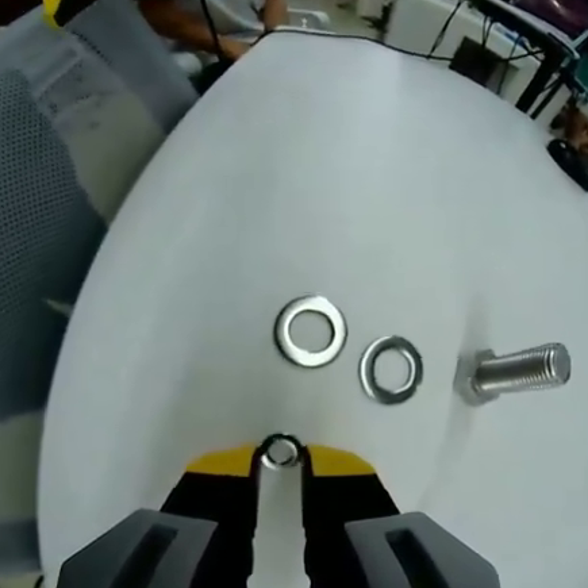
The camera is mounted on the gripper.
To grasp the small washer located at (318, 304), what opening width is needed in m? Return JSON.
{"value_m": 0.035}
